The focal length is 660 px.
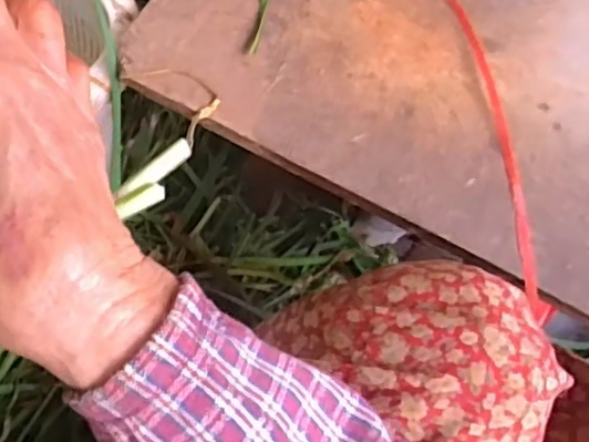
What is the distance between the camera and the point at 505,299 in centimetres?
37.9

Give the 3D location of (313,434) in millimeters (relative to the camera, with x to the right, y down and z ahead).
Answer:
(4, 64, 212)

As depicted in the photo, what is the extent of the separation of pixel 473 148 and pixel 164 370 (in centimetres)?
32.7

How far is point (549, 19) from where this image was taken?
0.51 meters

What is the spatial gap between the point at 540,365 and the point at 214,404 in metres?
0.23

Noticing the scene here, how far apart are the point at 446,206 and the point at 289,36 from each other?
0.525 feet

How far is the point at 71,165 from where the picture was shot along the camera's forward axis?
19.4cm

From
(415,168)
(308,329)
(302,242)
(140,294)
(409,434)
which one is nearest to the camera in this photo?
(140,294)

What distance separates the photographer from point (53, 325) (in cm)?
17.5

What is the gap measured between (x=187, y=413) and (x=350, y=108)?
30.8 centimetres

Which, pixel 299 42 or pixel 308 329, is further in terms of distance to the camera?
pixel 299 42

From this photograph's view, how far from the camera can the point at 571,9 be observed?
517 mm

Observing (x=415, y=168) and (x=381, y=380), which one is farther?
(x=415, y=168)

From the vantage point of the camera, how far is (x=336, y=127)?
0.45 metres

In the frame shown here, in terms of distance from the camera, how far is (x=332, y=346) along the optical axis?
0.38m

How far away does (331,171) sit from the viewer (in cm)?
43.5

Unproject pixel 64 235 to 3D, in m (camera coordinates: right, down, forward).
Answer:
(-0.063, 0.004, 0.177)

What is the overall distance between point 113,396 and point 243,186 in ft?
1.87

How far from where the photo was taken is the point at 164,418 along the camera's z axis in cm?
18.3

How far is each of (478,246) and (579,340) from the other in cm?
47.3

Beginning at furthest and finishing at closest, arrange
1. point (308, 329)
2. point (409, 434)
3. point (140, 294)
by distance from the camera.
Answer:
point (308, 329), point (409, 434), point (140, 294)

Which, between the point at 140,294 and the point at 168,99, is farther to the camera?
the point at 168,99

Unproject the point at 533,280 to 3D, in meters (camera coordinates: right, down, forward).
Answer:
(0.140, 0.034, 0.425)
